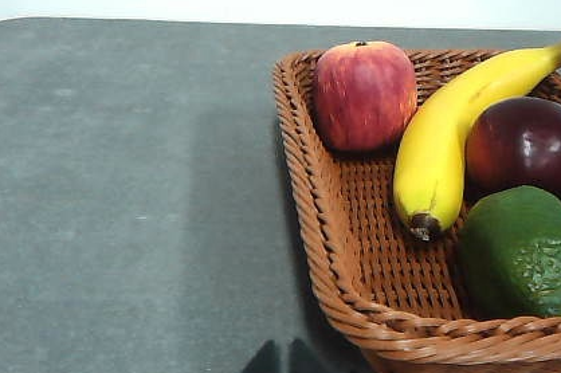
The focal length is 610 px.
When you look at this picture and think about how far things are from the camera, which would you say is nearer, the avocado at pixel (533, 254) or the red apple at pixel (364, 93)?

the avocado

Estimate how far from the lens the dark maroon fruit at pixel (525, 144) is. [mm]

327 mm

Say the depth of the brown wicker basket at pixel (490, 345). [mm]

206 mm

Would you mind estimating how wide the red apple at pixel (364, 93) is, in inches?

2.6 in

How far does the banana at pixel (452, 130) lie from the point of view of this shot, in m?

0.360 m

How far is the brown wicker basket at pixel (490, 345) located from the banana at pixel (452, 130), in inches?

7.2 in

